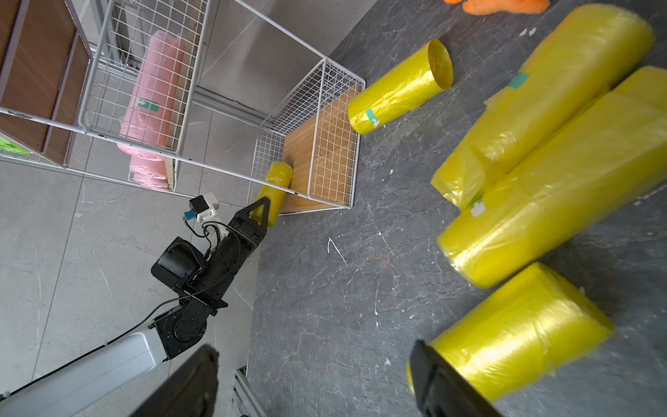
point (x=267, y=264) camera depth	25.0 inches
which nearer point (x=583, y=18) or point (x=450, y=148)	Point (x=583, y=18)
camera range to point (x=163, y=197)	25.4 inches
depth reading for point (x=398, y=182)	12.8 inches
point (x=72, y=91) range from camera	14.9 inches
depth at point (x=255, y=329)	24.6 inches
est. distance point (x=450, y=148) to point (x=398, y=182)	2.8 inches
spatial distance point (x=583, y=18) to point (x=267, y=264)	24.4 inches
